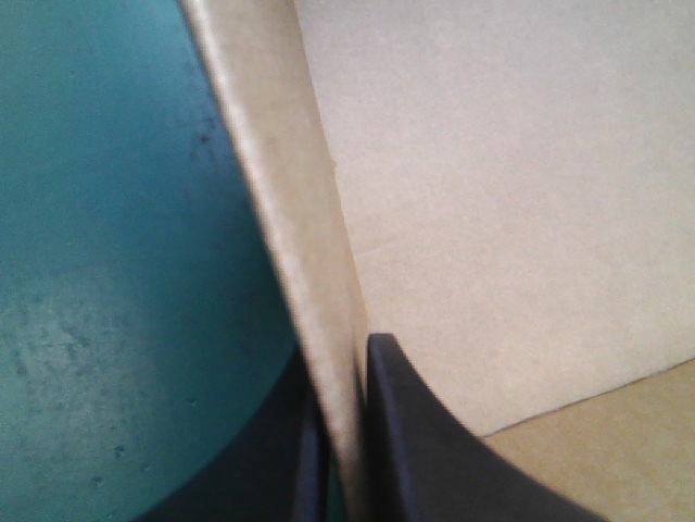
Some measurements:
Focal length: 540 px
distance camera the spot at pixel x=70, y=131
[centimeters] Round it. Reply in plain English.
The depth of the spot at pixel x=70, y=131 is 18 centimeters.
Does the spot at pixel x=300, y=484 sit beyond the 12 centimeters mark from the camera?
No.
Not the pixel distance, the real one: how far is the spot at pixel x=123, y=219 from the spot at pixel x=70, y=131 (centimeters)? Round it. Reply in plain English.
The distance from the spot at pixel x=123, y=219 to the spot at pixel x=70, y=131 is 3 centimeters.
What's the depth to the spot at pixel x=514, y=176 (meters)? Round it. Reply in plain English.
The spot at pixel x=514, y=176 has a depth from the camera of 0.19 meters.
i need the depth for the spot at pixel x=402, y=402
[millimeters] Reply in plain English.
Seen from the camera, the spot at pixel x=402, y=402 lies at a depth of 87 millimeters.
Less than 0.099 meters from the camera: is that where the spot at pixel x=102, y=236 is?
No.
